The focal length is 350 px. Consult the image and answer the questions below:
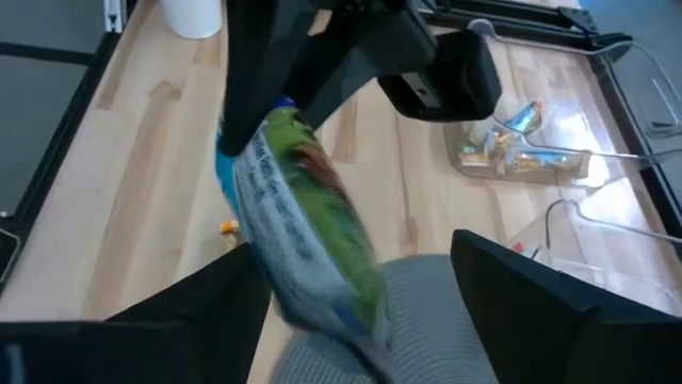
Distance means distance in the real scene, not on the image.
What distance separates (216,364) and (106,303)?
0.310 meters

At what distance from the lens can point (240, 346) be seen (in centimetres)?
7.8

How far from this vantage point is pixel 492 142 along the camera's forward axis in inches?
16.91

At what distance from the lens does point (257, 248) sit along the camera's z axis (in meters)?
0.094

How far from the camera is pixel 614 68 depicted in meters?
0.564

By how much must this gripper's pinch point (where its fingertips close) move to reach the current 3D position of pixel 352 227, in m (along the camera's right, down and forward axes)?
(-0.007, -0.009, -0.022)

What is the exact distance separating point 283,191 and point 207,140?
343 mm

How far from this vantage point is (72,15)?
1.496ft

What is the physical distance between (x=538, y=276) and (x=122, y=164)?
1.342 ft

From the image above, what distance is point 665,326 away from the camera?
45mm

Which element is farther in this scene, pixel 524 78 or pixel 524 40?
pixel 524 40

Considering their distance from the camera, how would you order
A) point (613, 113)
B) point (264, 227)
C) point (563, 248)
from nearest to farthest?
point (264, 227) < point (563, 248) < point (613, 113)

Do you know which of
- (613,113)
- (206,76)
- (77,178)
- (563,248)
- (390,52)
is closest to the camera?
(390,52)

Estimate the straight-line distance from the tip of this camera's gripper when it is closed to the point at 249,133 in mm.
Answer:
53

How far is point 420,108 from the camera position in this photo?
19.8 centimetres

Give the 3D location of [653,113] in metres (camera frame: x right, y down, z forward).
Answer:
(0.477, -0.116, 0.521)

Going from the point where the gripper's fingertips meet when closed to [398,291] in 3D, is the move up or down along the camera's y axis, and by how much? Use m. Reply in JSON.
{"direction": "down", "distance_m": 0.085}

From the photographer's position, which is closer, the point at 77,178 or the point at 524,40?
the point at 77,178

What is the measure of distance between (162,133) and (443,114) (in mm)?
334

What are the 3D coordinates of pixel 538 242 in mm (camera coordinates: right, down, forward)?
(236, 62, 407)

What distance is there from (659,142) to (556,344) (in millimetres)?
613

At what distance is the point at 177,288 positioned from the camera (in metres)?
0.070

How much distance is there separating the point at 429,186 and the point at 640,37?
1.754 ft

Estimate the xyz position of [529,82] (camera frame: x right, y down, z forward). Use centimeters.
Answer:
(29.7, -16.8, 53.9)

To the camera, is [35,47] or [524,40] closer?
[35,47]

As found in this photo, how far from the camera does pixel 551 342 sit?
65mm

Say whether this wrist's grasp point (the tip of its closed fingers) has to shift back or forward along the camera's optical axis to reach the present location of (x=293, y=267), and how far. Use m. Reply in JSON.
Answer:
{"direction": "back", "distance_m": 0.023}
